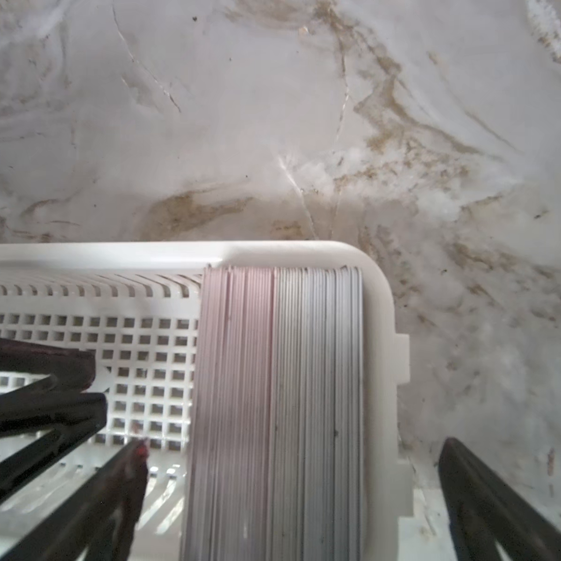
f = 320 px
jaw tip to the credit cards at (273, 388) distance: 2.5 centimetres
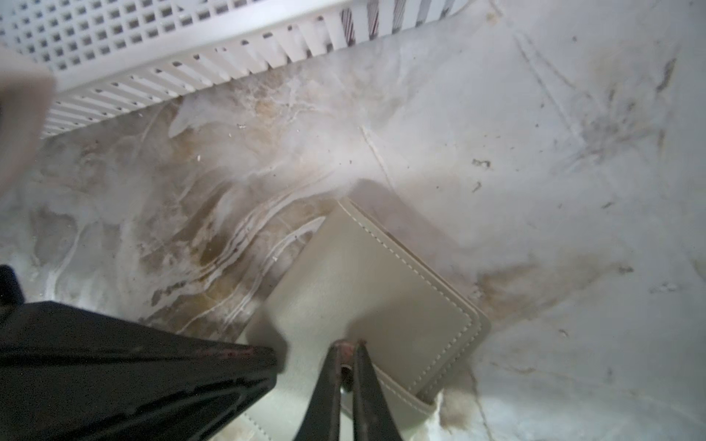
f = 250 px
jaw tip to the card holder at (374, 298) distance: 2.4 centimetres
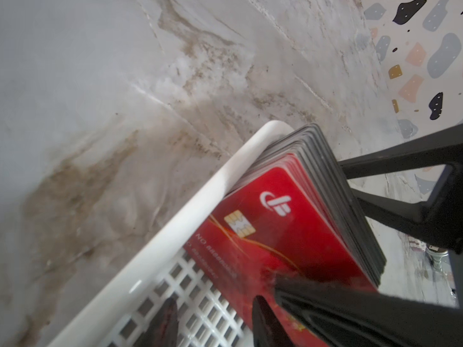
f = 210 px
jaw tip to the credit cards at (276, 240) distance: 4.2 centimetres
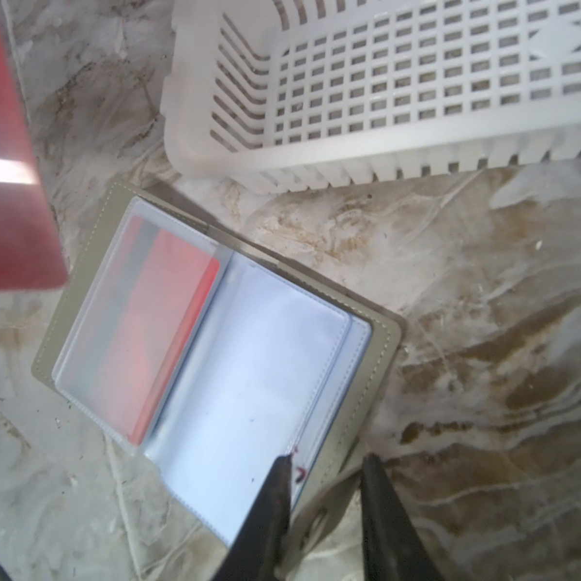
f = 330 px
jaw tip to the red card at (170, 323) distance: 9.8 centimetres
